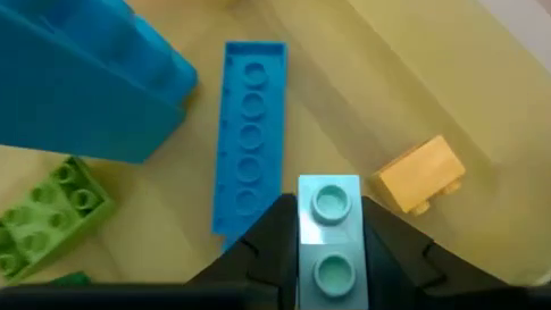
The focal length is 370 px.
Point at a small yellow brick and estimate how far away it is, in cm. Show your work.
Position in the image: (420, 173)
Endpoints: (401, 154), (432, 198)
Apparent size = √((432 - 401)² + (198 - 154)²) = 54 px
Actual size ≈ 2.2 cm
Distance = focal length · actual size / apparent size = 370 · 2.2 / 54 = 15.1 cm
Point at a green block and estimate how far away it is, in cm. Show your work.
Position in the image: (35, 219)
Endpoints: (26, 196), (62, 244)
Apparent size = √((62 - 26)² + (244 - 196)²) = 60 px
Actual size ≈ 3.0 cm
Distance = focal length · actual size / apparent size = 370 · 3.0 / 60 = 18.5 cm
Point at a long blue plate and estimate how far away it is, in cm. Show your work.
Position in the image: (247, 127)
Endpoints: (217, 143), (282, 147)
Apparent size = √((282 - 217)² + (147 - 143)²) = 65 px
Actual size ≈ 3.2 cm
Distance = focal length · actual size / apparent size = 370 · 3.2 / 65 = 18.2 cm
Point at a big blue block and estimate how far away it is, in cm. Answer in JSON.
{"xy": [30, 49], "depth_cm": 9.6}
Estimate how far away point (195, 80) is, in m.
0.188
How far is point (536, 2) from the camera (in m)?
0.193
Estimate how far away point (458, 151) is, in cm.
18.8
